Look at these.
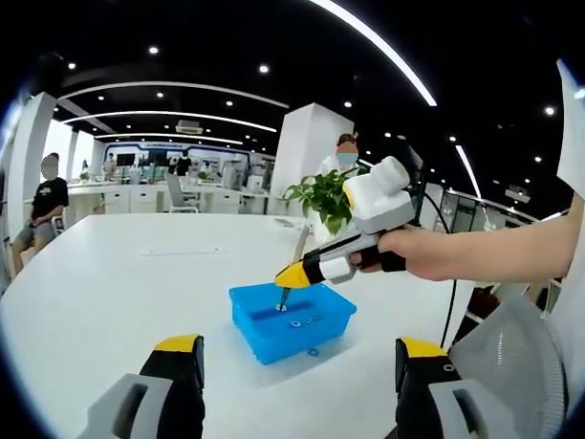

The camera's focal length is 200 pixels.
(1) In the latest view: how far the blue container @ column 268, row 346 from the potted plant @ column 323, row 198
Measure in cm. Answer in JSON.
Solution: {"result_cm": 62}
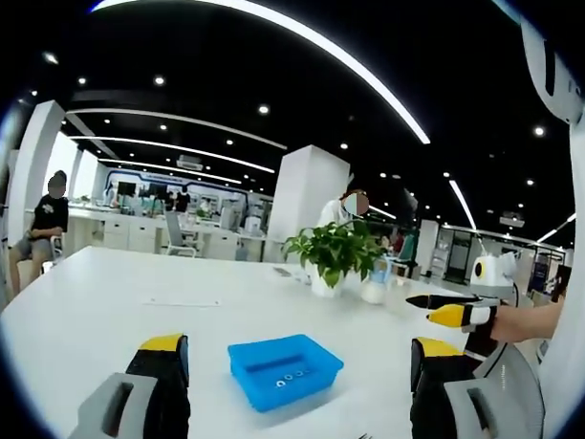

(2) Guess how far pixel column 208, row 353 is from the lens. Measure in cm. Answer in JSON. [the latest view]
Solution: {"result_cm": 30}
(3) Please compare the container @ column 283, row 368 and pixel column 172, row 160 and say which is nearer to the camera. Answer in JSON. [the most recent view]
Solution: {"result": "container @ column 283, row 368"}
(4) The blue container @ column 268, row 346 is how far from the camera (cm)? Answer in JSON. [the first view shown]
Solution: {"result_cm": 20}
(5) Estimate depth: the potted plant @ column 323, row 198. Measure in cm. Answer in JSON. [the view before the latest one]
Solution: {"result_cm": 75}
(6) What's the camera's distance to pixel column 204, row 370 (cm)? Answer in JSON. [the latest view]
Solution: {"result_cm": 25}
